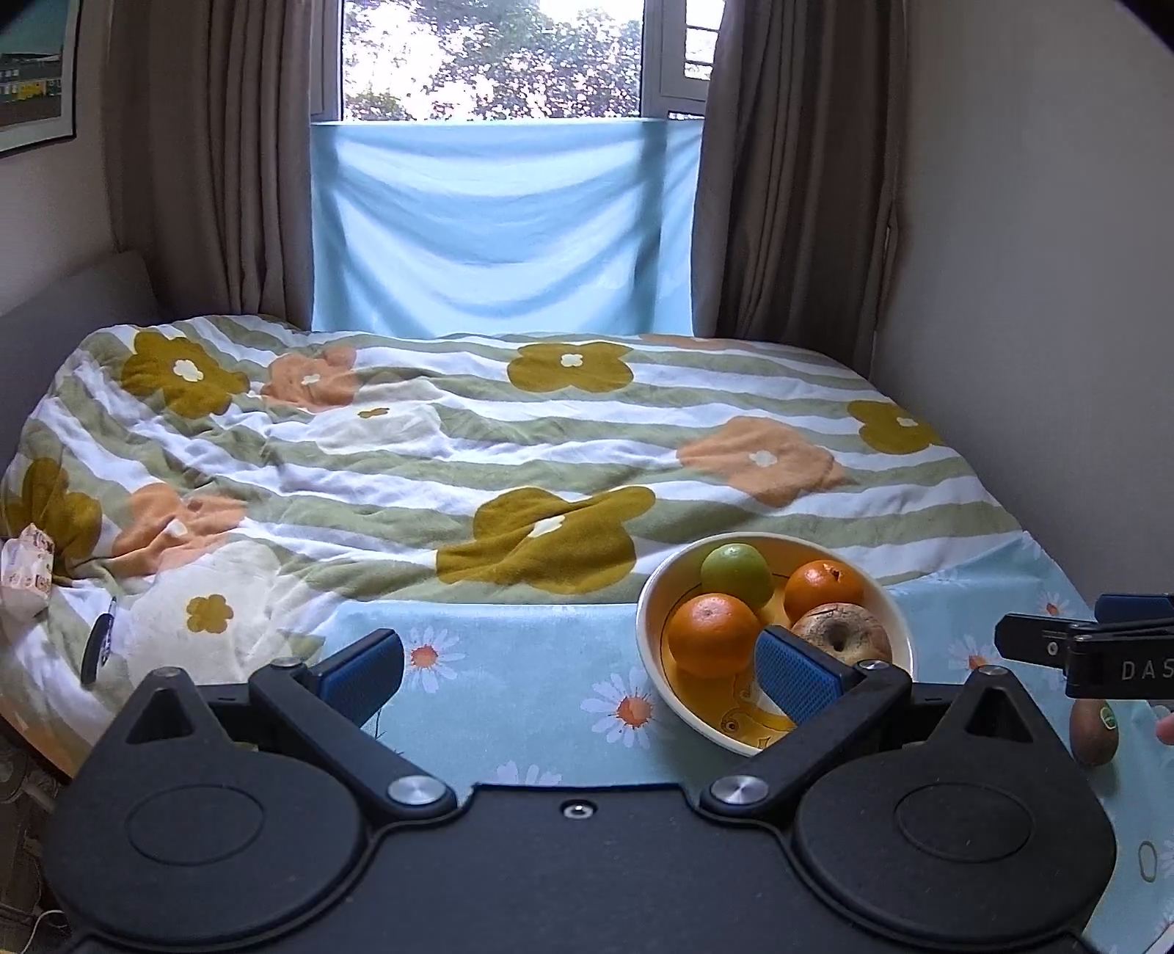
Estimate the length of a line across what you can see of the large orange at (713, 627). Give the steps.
Actual span ≈ 5.5 cm
Opposite edges: (696, 676), (725, 594)
Span in pixels = √((725 − 696)² + (676 − 594)²) = 87 px
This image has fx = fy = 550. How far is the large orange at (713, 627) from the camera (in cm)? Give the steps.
Depth = focal length × actual span / span in pixels = 550 × 5.5 / 87 = 34.8 cm
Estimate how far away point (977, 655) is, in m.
0.355
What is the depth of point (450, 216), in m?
1.366
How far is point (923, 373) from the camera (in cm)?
119.6
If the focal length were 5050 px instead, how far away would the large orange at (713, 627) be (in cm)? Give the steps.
Depth = focal length × actual span / span in pixels = 5050 × 5.5 / 87 = 319.3 cm
